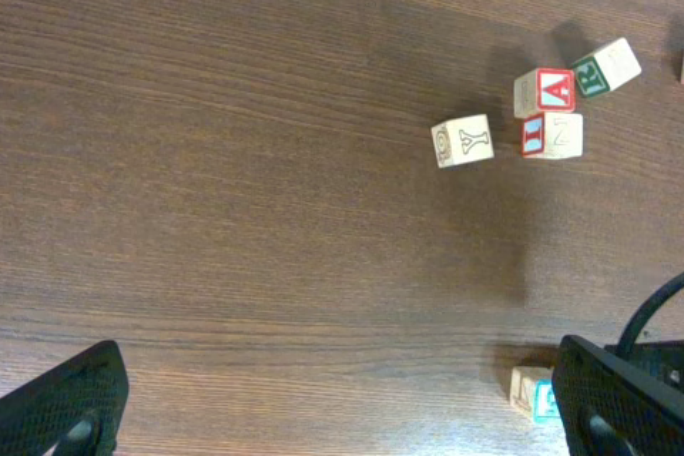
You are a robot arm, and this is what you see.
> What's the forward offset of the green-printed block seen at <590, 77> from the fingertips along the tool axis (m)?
~0.283 metres
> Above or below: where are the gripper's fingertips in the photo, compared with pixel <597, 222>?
below
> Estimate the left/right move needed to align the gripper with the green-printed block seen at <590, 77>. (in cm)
right by 18.7 centimetres
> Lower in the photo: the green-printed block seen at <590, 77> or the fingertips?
the fingertips
